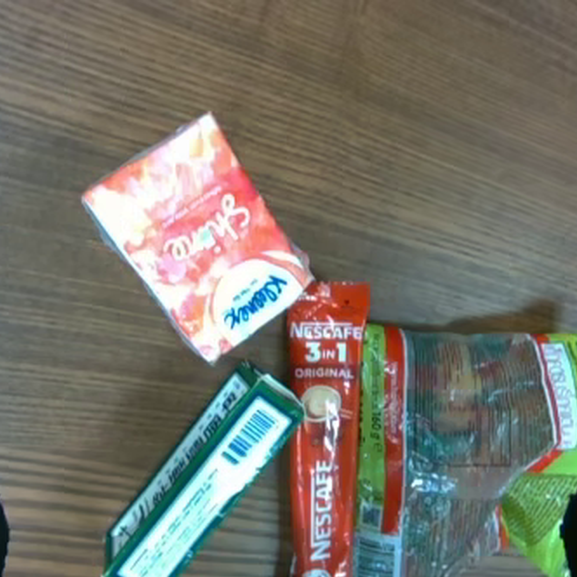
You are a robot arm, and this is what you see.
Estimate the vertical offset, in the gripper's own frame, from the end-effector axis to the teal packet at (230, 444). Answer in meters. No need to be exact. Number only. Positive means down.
0.06
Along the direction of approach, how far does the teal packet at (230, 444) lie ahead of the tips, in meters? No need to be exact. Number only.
0.10
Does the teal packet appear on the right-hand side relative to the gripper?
Nope
